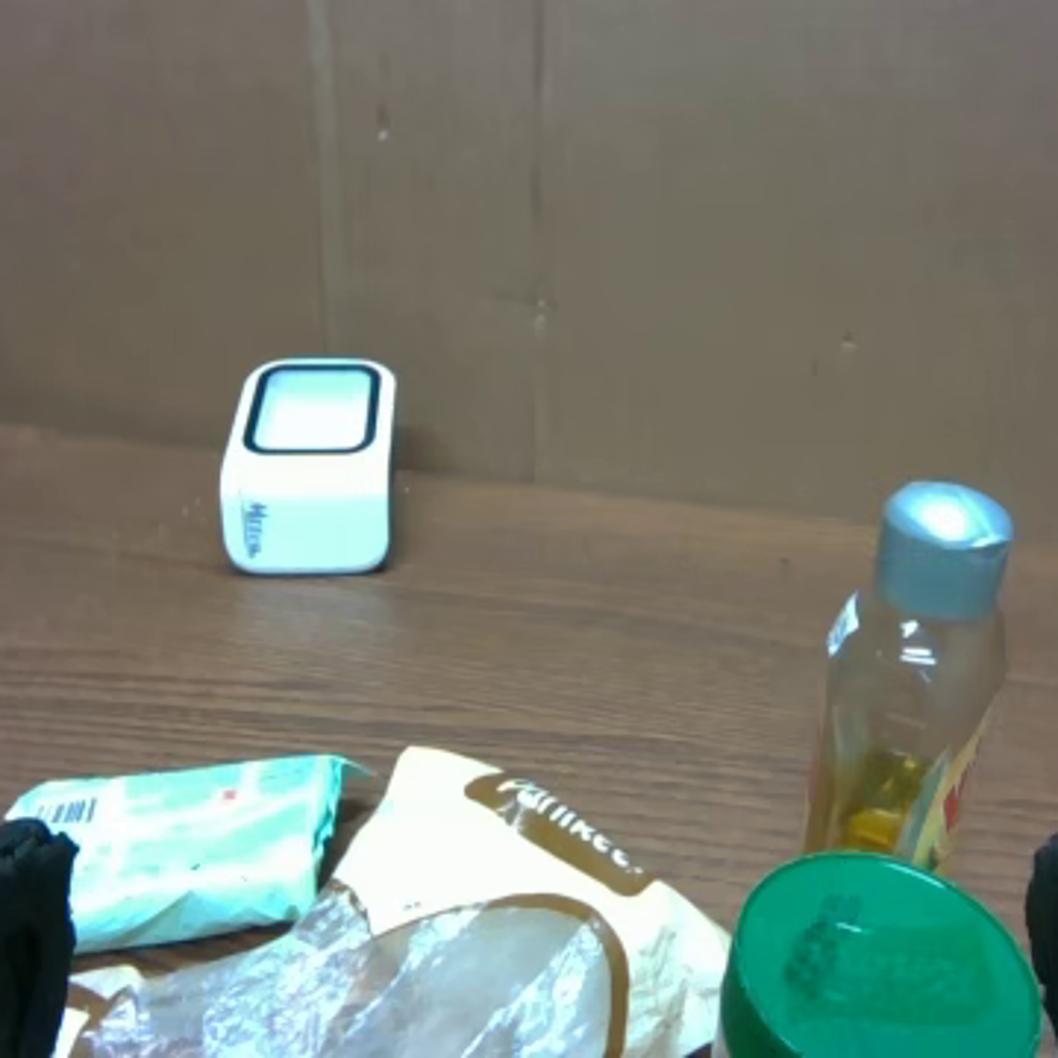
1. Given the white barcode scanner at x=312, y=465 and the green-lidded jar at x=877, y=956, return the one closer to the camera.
The green-lidded jar
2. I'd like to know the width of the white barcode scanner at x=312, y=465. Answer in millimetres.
90 mm
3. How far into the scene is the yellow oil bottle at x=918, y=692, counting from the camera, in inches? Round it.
9 in
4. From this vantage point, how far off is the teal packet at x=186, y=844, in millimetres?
310 mm
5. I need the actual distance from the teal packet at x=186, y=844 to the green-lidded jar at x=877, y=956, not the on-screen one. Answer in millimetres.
218 mm
